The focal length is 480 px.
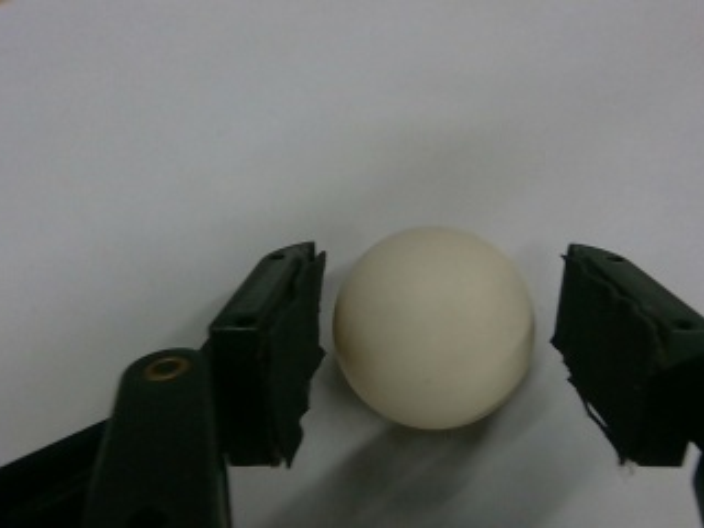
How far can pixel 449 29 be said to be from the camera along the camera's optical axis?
158 millimetres

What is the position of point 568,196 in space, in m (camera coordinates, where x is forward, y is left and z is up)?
(0.129, -0.061, 0.019)

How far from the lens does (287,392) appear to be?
7.6 centimetres

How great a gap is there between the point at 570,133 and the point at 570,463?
9.4 centimetres

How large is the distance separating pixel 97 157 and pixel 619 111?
155mm

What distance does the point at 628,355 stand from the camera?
0.071 m

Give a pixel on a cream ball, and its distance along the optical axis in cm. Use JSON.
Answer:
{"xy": [432, 331], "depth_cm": 7.9}

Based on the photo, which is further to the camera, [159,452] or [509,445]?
[509,445]

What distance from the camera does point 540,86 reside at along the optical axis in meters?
0.147

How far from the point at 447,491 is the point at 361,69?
0.122 meters

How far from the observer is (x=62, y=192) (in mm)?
132

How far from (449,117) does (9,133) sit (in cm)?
12.5

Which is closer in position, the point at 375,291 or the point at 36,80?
the point at 375,291

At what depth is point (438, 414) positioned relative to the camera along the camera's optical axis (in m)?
0.084

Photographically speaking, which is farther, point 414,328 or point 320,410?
point 320,410

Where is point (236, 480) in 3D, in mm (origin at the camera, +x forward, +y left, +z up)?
(101, 24, -45)

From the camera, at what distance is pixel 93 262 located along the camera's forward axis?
123mm

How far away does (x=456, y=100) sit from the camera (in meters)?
0.144
